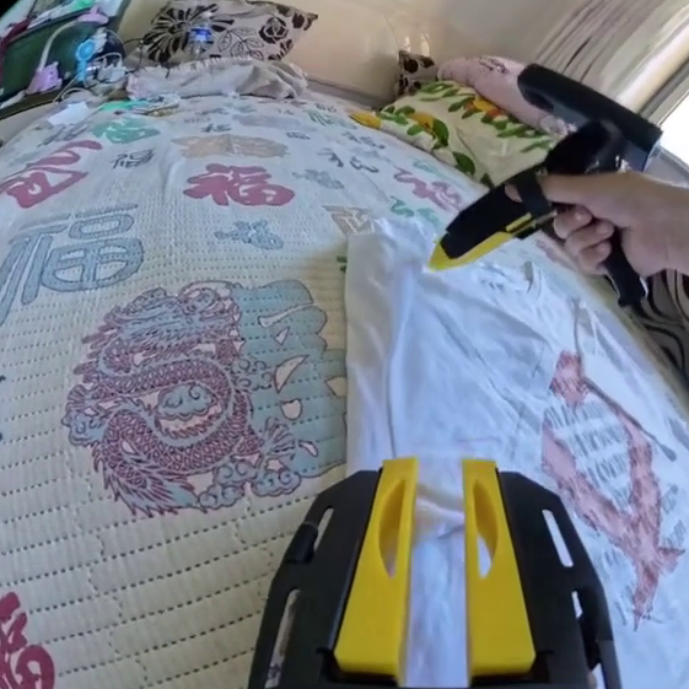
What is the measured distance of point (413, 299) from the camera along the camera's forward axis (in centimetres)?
33.9

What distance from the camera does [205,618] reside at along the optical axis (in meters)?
0.12

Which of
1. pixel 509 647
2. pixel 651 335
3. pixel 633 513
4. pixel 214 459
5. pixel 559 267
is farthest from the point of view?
pixel 651 335

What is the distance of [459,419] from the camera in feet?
0.80

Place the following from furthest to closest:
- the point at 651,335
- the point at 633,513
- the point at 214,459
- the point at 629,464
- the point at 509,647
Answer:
the point at 651,335, the point at 629,464, the point at 633,513, the point at 214,459, the point at 509,647

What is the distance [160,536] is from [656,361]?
996mm

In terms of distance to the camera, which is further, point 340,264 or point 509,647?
point 340,264

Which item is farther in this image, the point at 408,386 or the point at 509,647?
the point at 408,386

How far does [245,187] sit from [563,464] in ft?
1.58

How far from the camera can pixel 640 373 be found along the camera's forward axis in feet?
1.56

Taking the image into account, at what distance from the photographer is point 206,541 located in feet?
0.47

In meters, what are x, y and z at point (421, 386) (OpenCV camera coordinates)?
(0.058, 0.031, 0.257)

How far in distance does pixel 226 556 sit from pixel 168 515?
0.117 ft

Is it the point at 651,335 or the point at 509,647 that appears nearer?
the point at 509,647

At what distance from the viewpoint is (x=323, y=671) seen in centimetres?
4.7

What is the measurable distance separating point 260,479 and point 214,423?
0.04 meters

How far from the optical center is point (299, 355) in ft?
0.80

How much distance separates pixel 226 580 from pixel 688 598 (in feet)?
1.40

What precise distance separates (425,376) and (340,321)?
82 mm

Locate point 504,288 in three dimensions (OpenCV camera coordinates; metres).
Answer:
(0.207, -0.085, 0.436)

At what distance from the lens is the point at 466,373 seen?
0.28m

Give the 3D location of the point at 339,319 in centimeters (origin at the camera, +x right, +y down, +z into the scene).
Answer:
(-0.4, -2.0, 28.8)

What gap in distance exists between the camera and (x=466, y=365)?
0.29m
